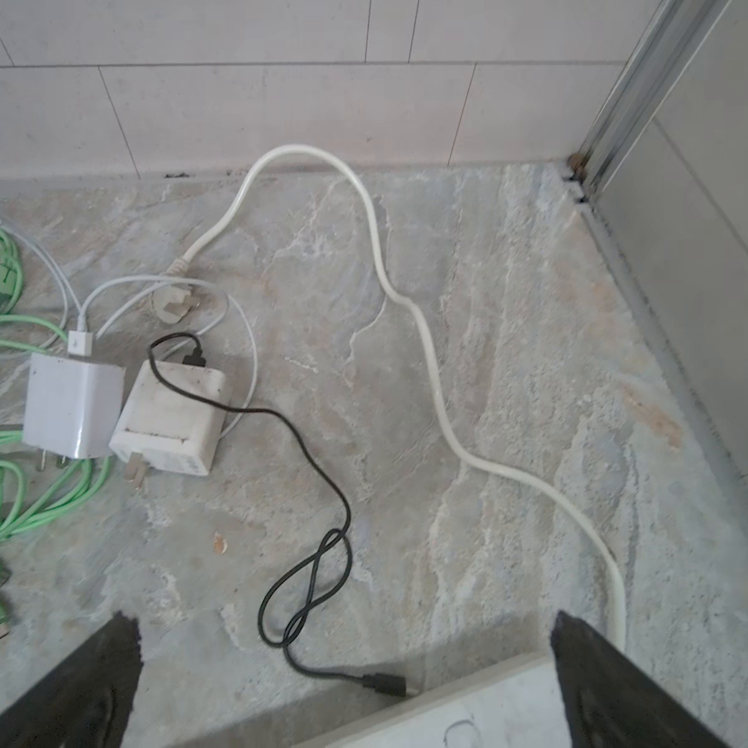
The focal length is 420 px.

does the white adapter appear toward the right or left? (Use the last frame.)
left

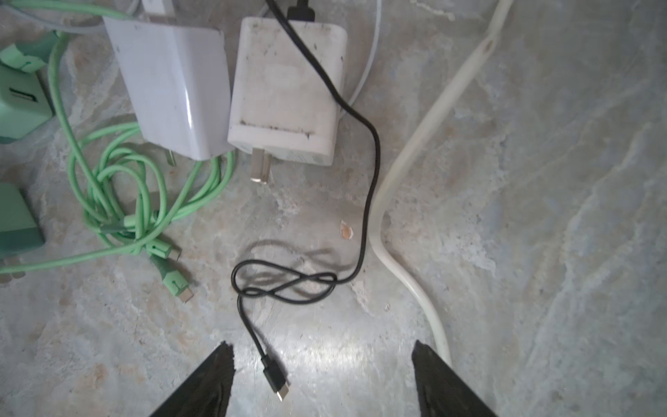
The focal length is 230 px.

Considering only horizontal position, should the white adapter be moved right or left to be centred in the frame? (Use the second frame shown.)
right

